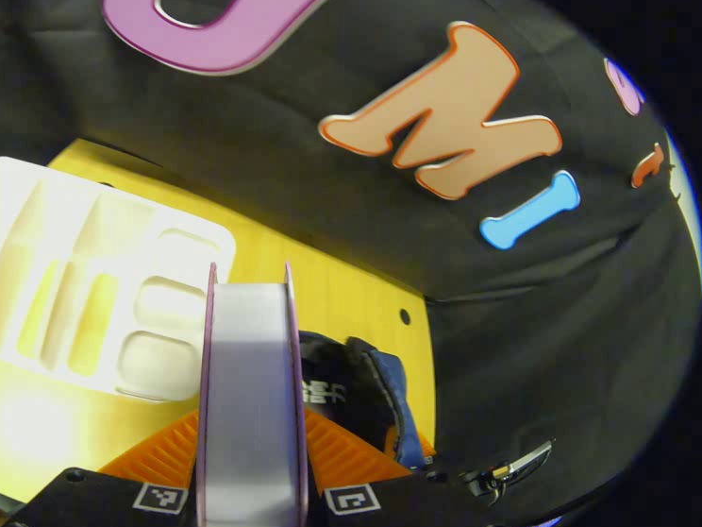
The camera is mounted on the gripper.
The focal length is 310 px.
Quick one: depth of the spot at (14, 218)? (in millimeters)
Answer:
177
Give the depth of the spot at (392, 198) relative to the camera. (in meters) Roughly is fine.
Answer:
0.53
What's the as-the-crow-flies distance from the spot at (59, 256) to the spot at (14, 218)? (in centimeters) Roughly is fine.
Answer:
14
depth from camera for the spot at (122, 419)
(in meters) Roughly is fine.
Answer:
0.27
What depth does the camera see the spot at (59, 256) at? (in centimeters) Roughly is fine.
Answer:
29
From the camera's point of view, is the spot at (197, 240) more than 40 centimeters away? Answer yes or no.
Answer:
No.
